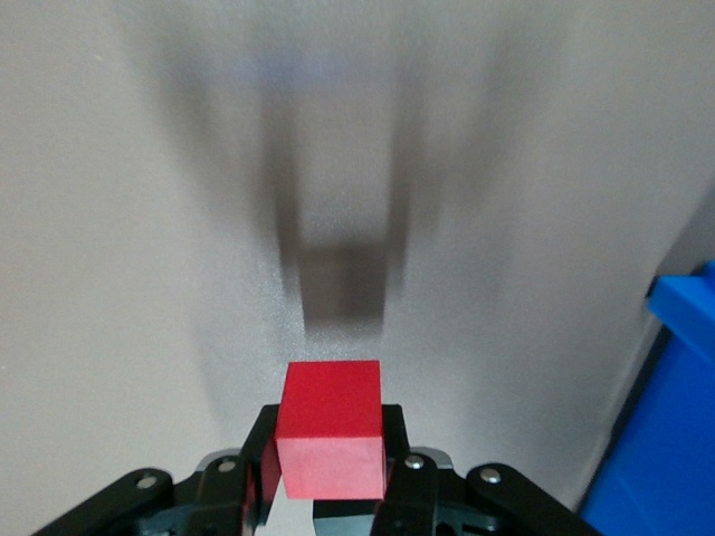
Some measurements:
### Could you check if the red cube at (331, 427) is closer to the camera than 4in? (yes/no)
No.

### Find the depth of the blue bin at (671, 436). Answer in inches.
7.8in.

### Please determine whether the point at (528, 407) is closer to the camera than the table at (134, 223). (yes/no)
No.

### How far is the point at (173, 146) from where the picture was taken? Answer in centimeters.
15.6cm.

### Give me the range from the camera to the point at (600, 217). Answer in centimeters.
17.7cm.

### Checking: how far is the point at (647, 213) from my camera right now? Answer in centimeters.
17.7cm.

